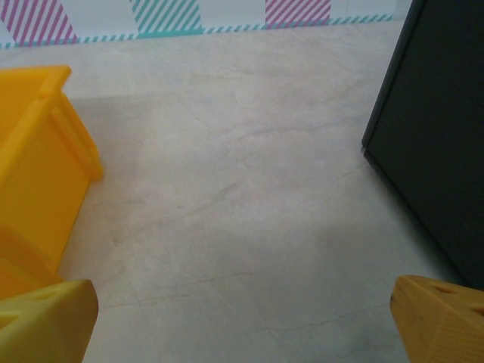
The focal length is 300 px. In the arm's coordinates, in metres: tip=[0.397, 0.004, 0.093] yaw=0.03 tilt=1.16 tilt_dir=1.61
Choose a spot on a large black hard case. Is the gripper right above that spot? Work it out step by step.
Large black hard case: pixel (439, 136)
Where the gripper would land: (248, 350)
Offset right in the image ≈ 0.097 m
Offset up in the image ≈ 0.077 m
Image right, in the arm's axes = (cos(yaw), sin(yaw)) = (cos(0.03), sin(0.03)) = (1.000, 0.030)
Image up, in the arm's axes = (-sin(yaw), cos(yaw)) = (-0.030, 1.000)
Move = offset right × image right + offset up × image up = 0.097 × (1.000, 0.030) + 0.077 × (-0.030, 1.000) = (0.095, 0.080) m
New position = tip + move = (0.397, 0.004) + (0.095, 0.080) = (0.492, 0.084) m
Length of the move = √(0.095² + 0.080²) = 0.124 m
Lined up (within 0.02 m)? 0.124 ≥ 0.02, so no
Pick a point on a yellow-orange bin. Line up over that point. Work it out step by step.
Yellow-orange bin: pixel (34, 167)
Where the gripper would land: (248, 350)
Offset right in the image ≈ -0.116 m
Offset up in the image ≈ 0.080 m
Image right, in the arm's axes = (cos(yaw), sin(yaw)) = (cos(0.03), sin(0.03)) = (1.000, 0.030)
Image up, in the arm's axes = (-sin(yaw), cos(yaw)) = (-0.030, 1.000)
Move = offset right × image right + offset up × image up = -0.116 × (1.000, 0.030) + 0.080 × (-0.030, 1.000) = (-0.118, 0.077) m
New position = tip + move = (0.397, 0.004) + (-0.118, 0.077) = (0.279, 0.081) m
Length of the move = √((-0.118)² + 0.077²) = 0.141 m
Lined up already (within 0.02 m)? 0.141 ≥ 0.02, so no
